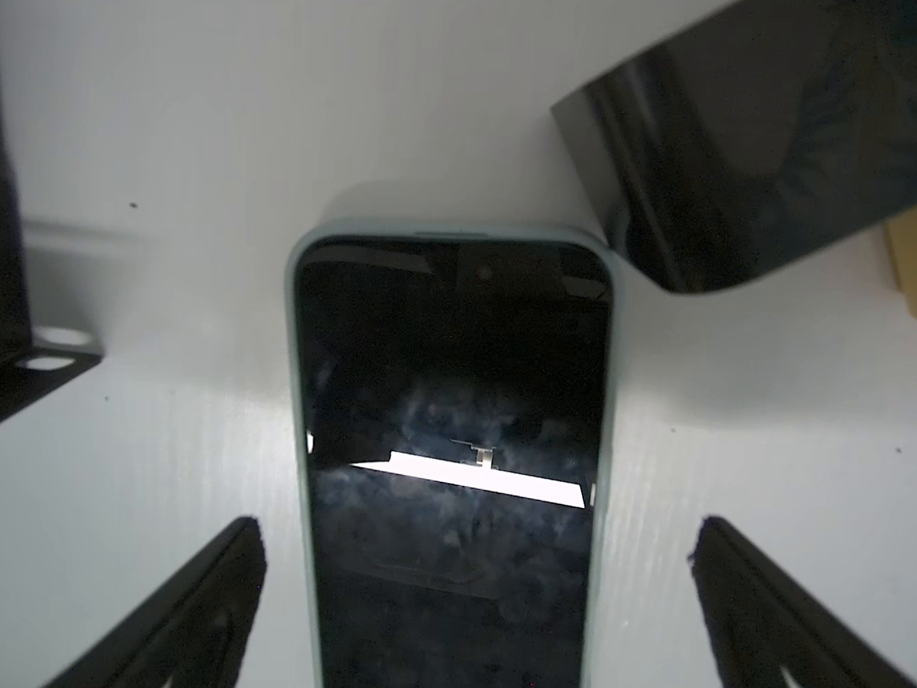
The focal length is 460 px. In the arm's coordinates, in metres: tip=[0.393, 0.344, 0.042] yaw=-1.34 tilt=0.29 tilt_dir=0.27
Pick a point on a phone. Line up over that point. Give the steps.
Phone: pixel (455, 415)
Spot straight below the gripper: (480, 493)
Offset right in the picture ≈ -0.006 m
Offset up in the picture ≈ 0.019 m
Picture right, in the arm's axes = (cos(yaw), sin(yaw)) = (cos(-1.34), sin(-1.34)) = (0.229, -0.973)
Picture up, in the arm's axes = (-sin(yaw), cos(yaw)) = (0.973, 0.229)
Move = offset right * picture right + offset up * picture up = -0.006 * (0.229, -0.973) + 0.019 * (0.973, 0.229) = (0.017, 0.010) m
New position = tip + move = (0.393, 0.344) + (0.017, 0.010) = (0.410, 0.354) m
Distance to move = sqrt(0.017^2 + 0.010^2) = 0.01972 m
Lined up already (within 0.02 m)? 0.01972 < 0.02, so yes
